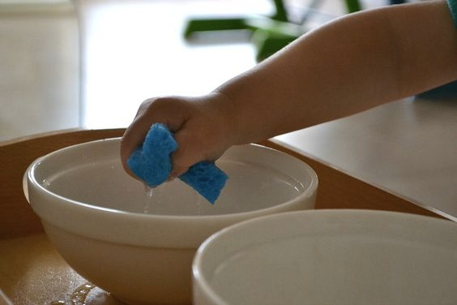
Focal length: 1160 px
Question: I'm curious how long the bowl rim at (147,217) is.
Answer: 156 mm

